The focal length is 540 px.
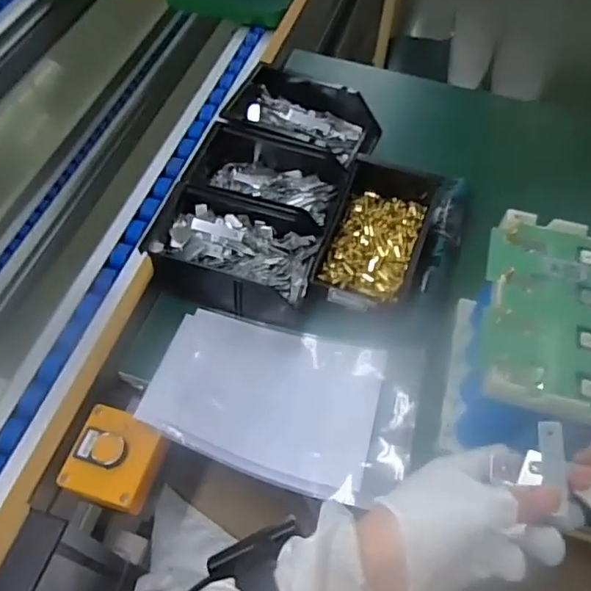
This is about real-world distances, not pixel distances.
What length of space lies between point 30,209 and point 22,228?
0.158 ft

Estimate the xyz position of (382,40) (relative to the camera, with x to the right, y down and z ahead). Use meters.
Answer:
(0.213, -0.625, 1.375)

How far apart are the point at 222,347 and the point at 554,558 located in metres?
0.35

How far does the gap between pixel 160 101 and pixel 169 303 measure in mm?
930

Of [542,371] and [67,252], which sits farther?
[67,252]

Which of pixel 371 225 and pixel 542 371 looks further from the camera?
pixel 371 225

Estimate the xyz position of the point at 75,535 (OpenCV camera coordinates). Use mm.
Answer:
(-239, 261, 564)

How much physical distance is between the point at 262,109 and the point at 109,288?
0.31 metres

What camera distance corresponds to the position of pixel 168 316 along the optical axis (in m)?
0.60

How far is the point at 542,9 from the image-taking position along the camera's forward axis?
1478mm

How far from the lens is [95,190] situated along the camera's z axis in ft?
4.00

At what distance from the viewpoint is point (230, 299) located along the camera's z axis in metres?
0.56

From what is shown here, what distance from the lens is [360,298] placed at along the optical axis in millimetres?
565

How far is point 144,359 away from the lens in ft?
1.93

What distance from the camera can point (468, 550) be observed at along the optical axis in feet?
1.03

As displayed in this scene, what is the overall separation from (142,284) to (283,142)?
23.7 cm

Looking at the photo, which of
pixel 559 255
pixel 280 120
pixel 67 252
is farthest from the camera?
pixel 67 252

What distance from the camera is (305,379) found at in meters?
0.55

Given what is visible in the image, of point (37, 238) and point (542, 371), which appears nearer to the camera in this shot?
point (542, 371)

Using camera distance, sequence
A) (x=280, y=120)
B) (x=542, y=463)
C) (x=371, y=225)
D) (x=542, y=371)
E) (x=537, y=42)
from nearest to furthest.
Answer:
(x=542, y=463) → (x=542, y=371) → (x=371, y=225) → (x=280, y=120) → (x=537, y=42)

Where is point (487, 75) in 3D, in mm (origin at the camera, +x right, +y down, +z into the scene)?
(557, -639, 1636)

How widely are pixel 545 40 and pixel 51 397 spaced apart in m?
1.56

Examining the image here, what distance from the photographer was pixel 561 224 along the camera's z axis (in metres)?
0.47
